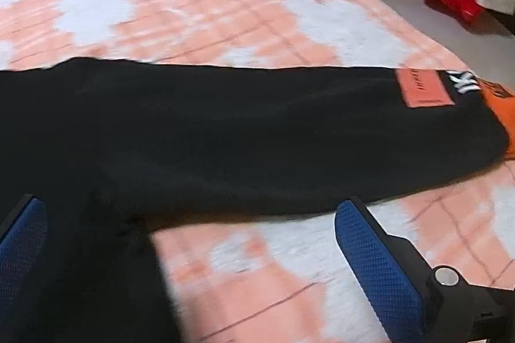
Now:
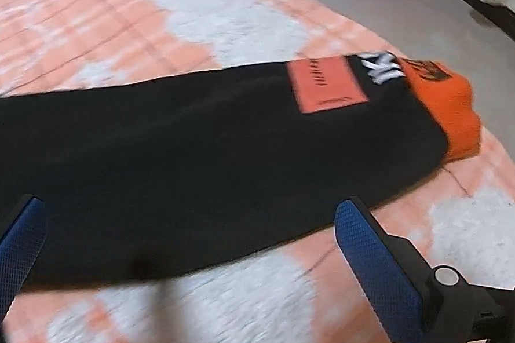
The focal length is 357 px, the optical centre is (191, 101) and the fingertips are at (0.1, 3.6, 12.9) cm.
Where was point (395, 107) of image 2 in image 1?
[473, 112]
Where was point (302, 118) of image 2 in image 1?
[406, 110]
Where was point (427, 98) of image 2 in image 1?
[496, 109]
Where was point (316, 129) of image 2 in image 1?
[415, 120]
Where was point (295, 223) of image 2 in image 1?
[398, 184]
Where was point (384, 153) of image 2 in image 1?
[464, 143]
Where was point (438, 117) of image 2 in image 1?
[502, 123]
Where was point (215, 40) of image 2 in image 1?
[338, 44]
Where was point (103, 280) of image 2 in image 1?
[260, 215]
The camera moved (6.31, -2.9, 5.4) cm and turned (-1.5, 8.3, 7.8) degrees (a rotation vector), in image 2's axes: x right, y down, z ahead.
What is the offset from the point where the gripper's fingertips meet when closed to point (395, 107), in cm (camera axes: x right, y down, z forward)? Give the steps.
Same point in image 1: (473, 112)
Lens distortion: too large to triangulate
Depth ~ 18.6 cm
Right of the camera ~ 12.1 cm
Down from the camera ~ 0.3 cm
From the fingertips = (right, down, depth) - fingertips = (12.1, 0.3, 18.6) - (0.1, 3.6, 12.9) = (12.0, -3.3, 5.7) cm
Between the fingers? no
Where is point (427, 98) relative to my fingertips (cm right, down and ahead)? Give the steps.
Same point in image 1: (496, 109)
Lens distortion: too large to triangulate
Depth ~ 18.3 cm
Right of the camera ~ 14.5 cm
Down from the camera ~ -0.2 cm
From the fingertips = (right, down, depth) - fingertips = (14.5, -0.2, 18.3) - (0.1, 3.6, 12.9) = (14.4, -3.8, 5.4) cm
Between the fingers? no
